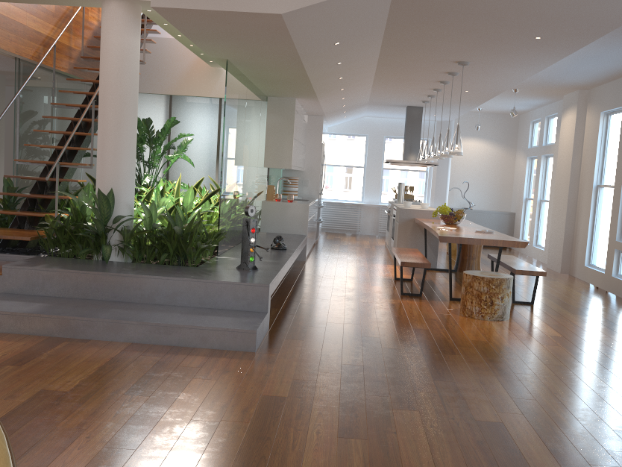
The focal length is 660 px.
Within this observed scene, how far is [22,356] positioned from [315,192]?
807 cm

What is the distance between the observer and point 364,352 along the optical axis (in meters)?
4.67

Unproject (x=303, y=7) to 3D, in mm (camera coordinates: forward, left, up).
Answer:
(4390, 46, 1492)

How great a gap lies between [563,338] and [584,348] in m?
0.33

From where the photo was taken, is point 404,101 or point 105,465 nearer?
point 105,465

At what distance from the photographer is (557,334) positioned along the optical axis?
5636 mm

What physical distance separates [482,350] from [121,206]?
324 cm

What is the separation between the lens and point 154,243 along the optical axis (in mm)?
5764

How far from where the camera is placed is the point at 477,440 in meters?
3.18

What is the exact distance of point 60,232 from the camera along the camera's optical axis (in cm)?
575

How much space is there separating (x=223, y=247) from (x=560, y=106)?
22.3ft

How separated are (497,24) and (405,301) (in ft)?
9.24

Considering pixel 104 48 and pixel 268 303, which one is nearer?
pixel 268 303

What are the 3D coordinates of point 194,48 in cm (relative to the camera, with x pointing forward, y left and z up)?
(835, 146, 233)

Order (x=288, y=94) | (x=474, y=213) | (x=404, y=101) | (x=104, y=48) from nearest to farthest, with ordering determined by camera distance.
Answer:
(x=104, y=48) → (x=288, y=94) → (x=404, y=101) → (x=474, y=213)

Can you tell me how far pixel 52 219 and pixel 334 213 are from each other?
8.96 meters

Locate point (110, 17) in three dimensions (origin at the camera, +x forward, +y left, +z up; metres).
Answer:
(5.59, 1.68, 1.81)

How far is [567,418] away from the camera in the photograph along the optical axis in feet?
11.7

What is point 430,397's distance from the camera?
3.77 m

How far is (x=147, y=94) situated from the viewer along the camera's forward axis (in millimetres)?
10000

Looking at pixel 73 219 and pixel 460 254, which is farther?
pixel 460 254

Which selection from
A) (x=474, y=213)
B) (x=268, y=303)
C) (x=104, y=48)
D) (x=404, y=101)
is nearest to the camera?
(x=268, y=303)

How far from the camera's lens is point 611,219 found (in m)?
8.35
